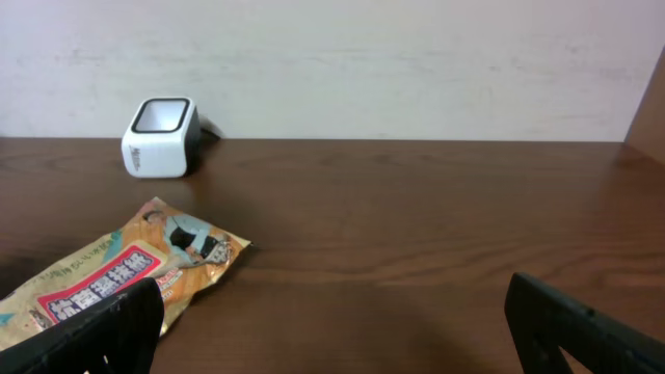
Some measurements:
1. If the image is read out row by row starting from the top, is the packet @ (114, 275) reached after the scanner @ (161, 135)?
yes
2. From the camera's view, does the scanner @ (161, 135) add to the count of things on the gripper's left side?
yes
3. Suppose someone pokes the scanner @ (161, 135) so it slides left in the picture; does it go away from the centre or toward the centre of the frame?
away from the centre
